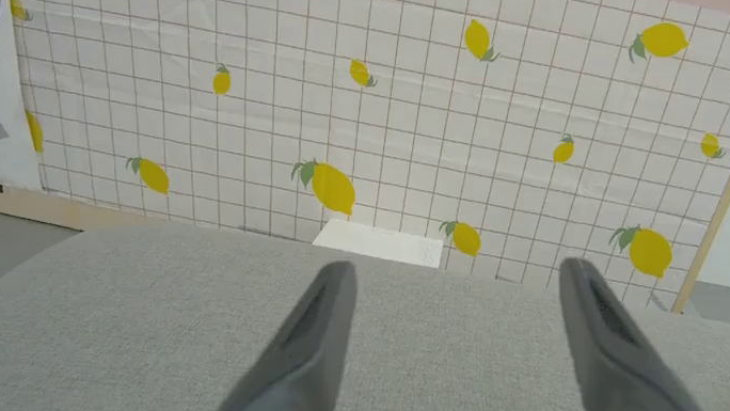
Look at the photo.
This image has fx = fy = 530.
> Pixel x=442, y=126 — depth?
Its depth is about 35.1 inches.
> Depth comparison between pixel x=151, y=390 and pixel x=454, y=176: which is farther?
Pixel x=454, y=176, it's more distant.
> Does pixel x=106, y=29 or pixel x=200, y=380 sit farther from the camera?
Looks like pixel x=106, y=29.
> Pixel x=80, y=410 or pixel x=433, y=259: which one is farther away from the camera?
That's pixel x=433, y=259.
> Give me the direct distance from pixel x=200, y=380 to pixel x=442, y=126.
Roughly 26.5 inches.
